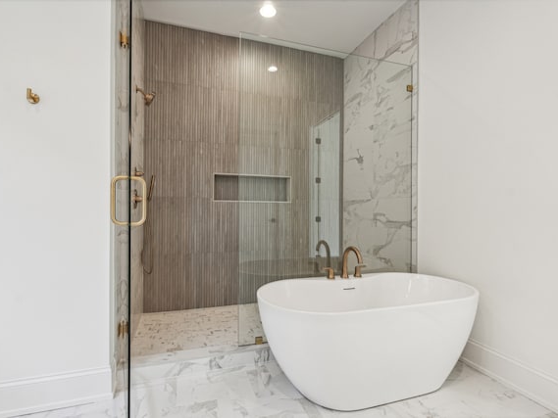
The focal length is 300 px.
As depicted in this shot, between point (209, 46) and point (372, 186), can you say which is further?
point (209, 46)

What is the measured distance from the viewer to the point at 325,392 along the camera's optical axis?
1.48 m

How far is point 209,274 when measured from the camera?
2.96 meters

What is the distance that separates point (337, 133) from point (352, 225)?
73 cm

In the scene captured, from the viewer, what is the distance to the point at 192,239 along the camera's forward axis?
9.49ft

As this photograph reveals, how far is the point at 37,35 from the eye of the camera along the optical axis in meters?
1.48

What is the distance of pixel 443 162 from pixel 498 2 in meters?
0.99

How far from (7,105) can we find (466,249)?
2785 millimetres

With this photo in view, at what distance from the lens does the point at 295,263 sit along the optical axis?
7.26ft

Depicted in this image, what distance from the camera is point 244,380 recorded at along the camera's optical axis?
1.81 m

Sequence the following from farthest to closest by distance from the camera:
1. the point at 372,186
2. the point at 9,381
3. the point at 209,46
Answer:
the point at 209,46
the point at 372,186
the point at 9,381

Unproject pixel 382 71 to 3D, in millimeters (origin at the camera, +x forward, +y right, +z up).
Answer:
(2507, 859, 1139)

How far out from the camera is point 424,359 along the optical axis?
1562 mm

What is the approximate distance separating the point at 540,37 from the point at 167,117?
2.71m

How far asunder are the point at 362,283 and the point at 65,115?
209 cm

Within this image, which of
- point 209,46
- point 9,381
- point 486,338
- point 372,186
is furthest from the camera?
point 209,46

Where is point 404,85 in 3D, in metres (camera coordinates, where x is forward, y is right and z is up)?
(2.51, 1.04, 1.02)

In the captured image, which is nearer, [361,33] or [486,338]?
[486,338]

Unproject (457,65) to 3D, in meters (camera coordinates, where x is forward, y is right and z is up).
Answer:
(2.12, 1.24, 1.00)

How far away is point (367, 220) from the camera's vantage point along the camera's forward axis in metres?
2.48

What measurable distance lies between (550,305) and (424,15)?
2.22 metres

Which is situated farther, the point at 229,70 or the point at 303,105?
the point at 229,70

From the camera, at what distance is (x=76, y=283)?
60.8 inches
